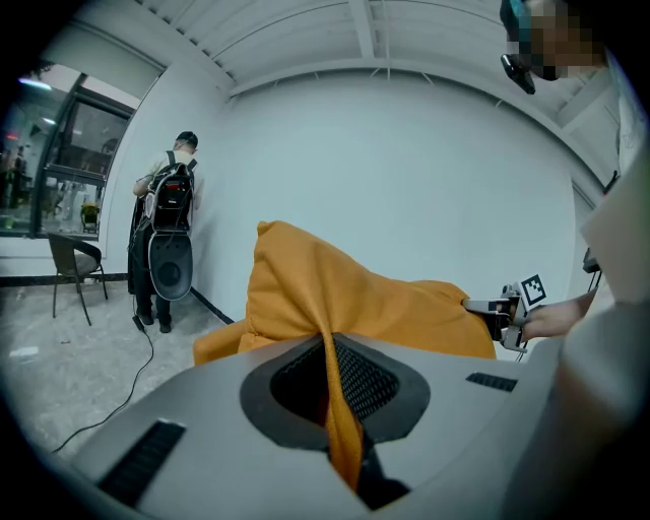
viewer distance to point (274, 214) ... 43.1 in
nearer item, point (250, 179) vs the white wall at (406, 174) ... The white wall at (406, 174)
point (243, 254) camera range ... 45.7 in
proximity winner point (436, 262) vs point (250, 265) ... Point (436, 262)
closer one (point (418, 199), point (245, 217)) ... Point (418, 199)
3D distance between point (250, 179) and the white wall at (406, 174) ... 49.4 in
